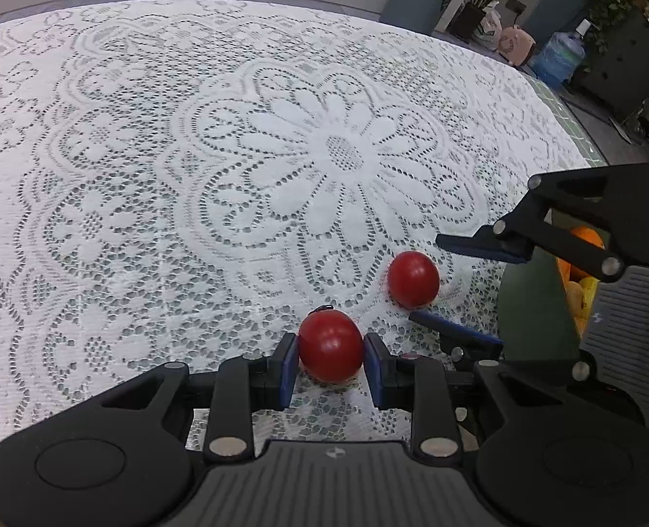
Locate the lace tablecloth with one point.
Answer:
(188,151)

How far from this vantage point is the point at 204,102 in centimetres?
24.3

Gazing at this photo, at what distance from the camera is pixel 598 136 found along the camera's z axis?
1.83 meters

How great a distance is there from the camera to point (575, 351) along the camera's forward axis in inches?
5.39

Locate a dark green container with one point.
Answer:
(535,315)

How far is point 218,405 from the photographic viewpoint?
0.08 m

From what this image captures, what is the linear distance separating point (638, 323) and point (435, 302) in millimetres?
142

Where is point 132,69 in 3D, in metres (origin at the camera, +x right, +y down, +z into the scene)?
(-0.164, -0.162, 0.240)

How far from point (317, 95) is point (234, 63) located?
82 millimetres

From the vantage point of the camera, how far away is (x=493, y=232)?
0.16 m

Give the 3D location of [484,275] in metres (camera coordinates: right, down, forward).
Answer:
(0.119, 0.009, 0.249)

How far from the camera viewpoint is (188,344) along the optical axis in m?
0.17

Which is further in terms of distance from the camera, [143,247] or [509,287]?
[509,287]

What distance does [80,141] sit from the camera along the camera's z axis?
19.4 cm

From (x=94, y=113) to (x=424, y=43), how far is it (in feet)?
1.43

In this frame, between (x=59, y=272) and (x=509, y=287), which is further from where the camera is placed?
(x=509, y=287)

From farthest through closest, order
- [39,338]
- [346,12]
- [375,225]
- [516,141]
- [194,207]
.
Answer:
1. [346,12]
2. [516,141]
3. [375,225]
4. [194,207]
5. [39,338]

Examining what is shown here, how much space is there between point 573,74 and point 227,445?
2.92 meters

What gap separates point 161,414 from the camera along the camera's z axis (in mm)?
69
